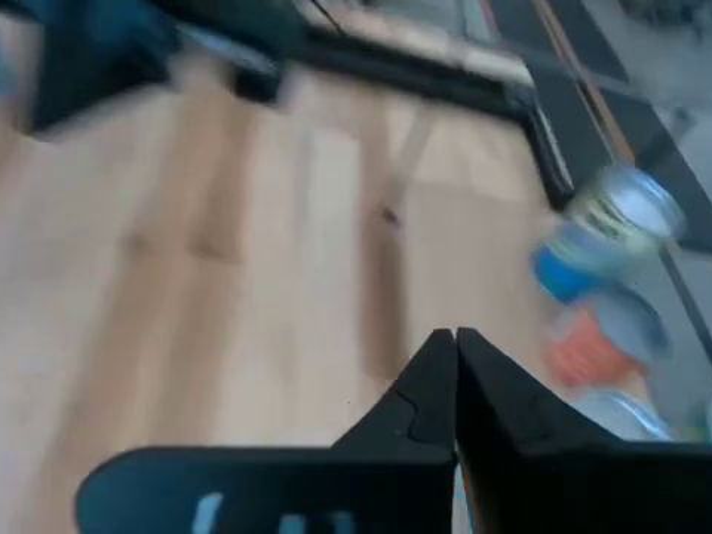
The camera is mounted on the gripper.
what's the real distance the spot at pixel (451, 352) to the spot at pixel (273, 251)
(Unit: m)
It's about 0.324 meters.
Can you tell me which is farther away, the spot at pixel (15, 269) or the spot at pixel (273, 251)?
I'd go with the spot at pixel (273, 251).
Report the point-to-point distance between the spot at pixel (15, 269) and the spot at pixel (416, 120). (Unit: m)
My estimate is 0.408 meters.
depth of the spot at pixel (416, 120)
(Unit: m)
About 0.562 meters from the camera.
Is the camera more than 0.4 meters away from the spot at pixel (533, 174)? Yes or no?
Yes.
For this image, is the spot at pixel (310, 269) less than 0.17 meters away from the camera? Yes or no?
No.
